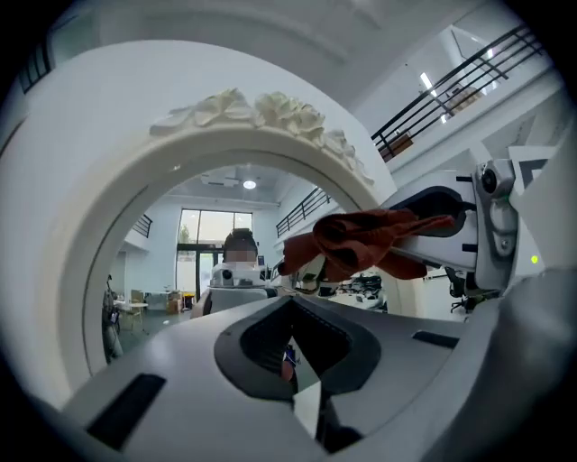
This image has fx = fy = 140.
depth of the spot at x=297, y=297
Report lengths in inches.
Approximately 4.1 in.
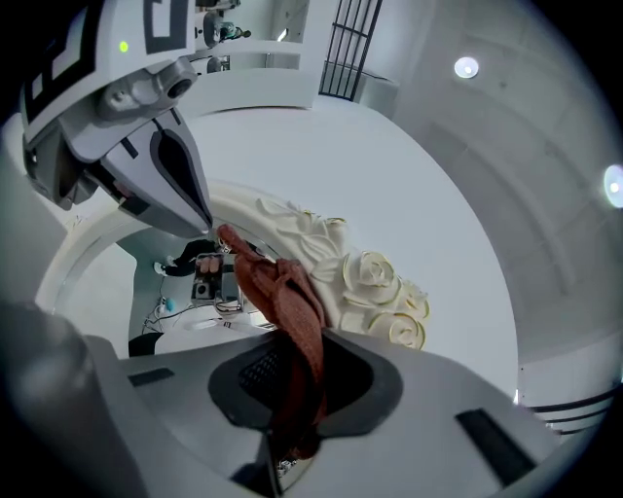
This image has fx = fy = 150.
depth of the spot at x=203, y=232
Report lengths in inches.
Approximately 4.3 in.
